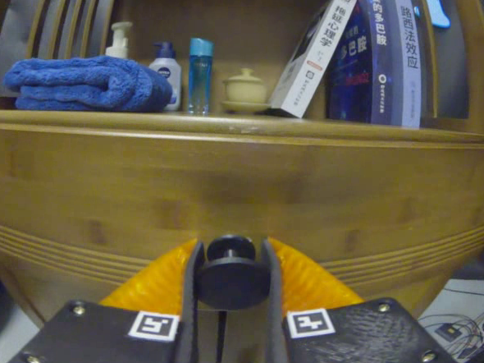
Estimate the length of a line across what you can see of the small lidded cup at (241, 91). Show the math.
True span: about 7.3 cm
Edge pixels: (223, 91), (267, 91)
Span in pixels = 267 - 223 = 44 px
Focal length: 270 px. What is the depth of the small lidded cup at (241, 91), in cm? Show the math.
Depth = focal length * true span / span in pixels = 270 * 7.3 / 44 = 44.8 cm
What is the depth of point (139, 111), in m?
0.26
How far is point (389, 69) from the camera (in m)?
0.34
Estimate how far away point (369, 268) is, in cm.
18.0
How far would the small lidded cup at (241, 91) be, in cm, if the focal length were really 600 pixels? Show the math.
Depth = focal length * true span / span in pixels = 600 * 7.3 / 44 = 99.5 cm
